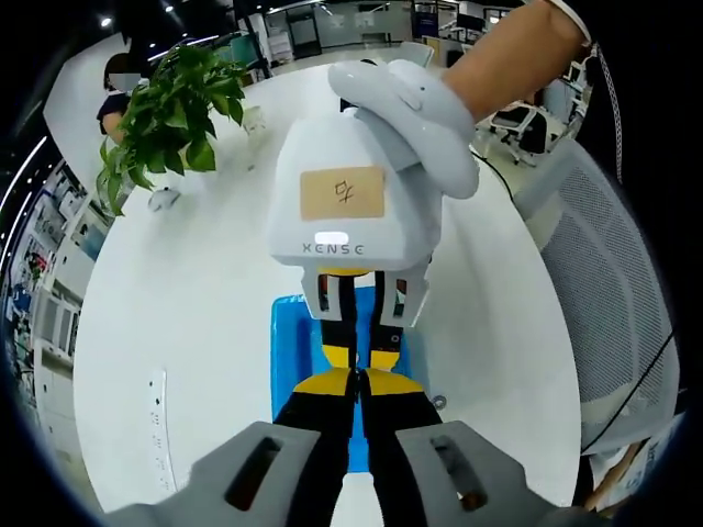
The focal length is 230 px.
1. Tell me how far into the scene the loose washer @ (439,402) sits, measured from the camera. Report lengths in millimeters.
195 millimeters
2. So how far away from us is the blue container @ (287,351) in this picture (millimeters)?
213 millimeters
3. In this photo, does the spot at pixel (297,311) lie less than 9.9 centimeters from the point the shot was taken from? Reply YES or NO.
NO
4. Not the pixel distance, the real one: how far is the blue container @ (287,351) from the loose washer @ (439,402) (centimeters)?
16.4 centimeters
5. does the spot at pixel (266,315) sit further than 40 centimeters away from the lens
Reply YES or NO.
NO
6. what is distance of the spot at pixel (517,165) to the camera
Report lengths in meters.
1.406 meters
